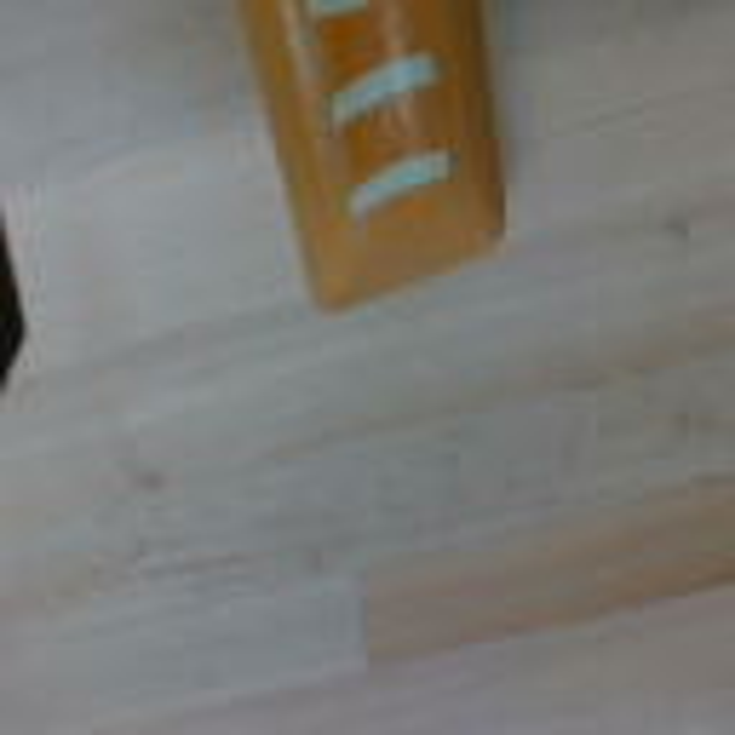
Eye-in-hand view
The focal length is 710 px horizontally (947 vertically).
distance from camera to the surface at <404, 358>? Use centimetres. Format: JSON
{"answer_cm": 18.9}
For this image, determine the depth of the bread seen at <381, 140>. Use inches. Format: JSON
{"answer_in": 5.4}
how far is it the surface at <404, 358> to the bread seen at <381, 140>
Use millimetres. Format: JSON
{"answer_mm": 60}
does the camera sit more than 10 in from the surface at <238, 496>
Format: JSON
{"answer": false}
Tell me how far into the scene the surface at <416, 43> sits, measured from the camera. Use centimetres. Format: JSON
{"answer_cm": 13.3}
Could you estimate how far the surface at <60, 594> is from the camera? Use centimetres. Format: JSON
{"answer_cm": 21.4}
